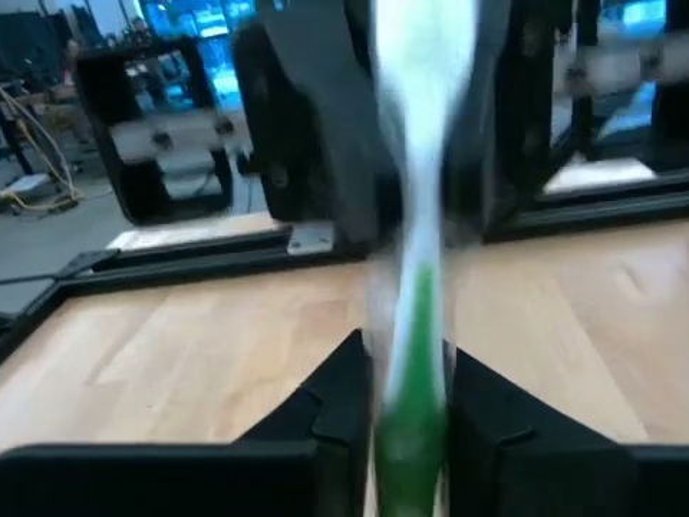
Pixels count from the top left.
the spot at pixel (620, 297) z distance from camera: 375 millimetres
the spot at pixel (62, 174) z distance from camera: 4118 millimetres
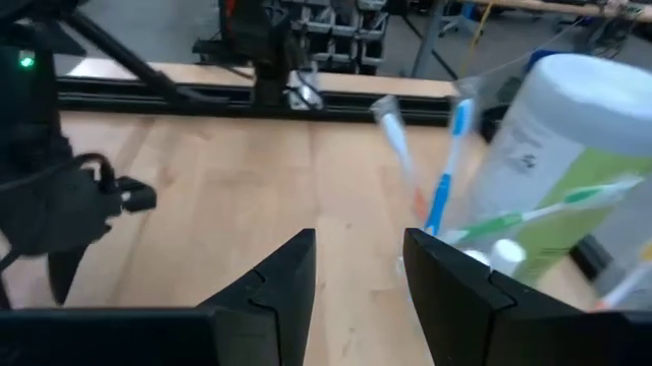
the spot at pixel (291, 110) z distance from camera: 531 millimetres
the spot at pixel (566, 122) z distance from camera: 225 millimetres
